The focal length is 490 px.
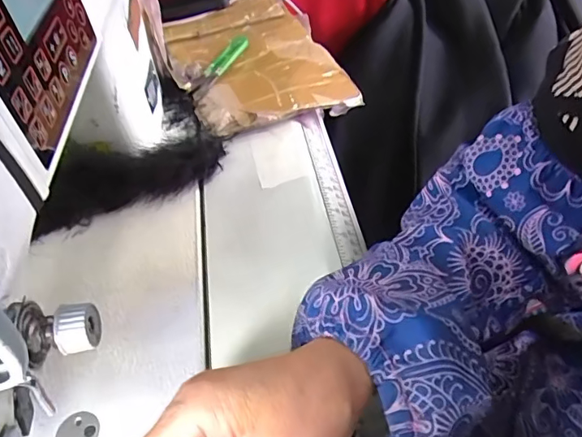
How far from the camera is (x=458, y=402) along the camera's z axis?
21.7cm

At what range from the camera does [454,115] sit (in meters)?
0.691

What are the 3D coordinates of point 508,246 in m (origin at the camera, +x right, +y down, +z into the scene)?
(0.127, 0.016, 0.291)

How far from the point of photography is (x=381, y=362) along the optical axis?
0.717 feet

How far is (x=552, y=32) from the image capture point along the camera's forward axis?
0.706 metres

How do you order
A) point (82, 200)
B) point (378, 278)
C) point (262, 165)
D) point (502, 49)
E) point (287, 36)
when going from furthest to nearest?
point (502, 49)
point (287, 36)
point (262, 165)
point (82, 200)
point (378, 278)

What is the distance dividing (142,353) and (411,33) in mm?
597

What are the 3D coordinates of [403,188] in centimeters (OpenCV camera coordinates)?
(15.2, -4.0, 67.3)

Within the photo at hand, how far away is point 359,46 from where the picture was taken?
69.3cm

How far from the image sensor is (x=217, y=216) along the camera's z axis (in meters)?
0.373

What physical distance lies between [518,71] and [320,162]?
1.400 ft

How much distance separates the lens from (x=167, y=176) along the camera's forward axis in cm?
38.4

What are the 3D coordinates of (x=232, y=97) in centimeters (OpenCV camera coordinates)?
(-5.6, -11.5, 46.1)

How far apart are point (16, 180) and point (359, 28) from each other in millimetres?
638

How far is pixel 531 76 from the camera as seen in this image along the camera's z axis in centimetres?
69.7

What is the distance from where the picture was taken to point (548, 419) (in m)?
0.371

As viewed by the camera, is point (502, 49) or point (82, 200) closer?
point (82, 200)

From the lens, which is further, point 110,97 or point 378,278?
point 110,97

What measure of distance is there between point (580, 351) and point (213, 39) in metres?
0.471

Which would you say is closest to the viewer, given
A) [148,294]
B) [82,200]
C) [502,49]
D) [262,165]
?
[148,294]

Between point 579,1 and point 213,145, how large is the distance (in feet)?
2.228

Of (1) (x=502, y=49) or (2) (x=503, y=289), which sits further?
(1) (x=502, y=49)

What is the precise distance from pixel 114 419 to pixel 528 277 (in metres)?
0.254
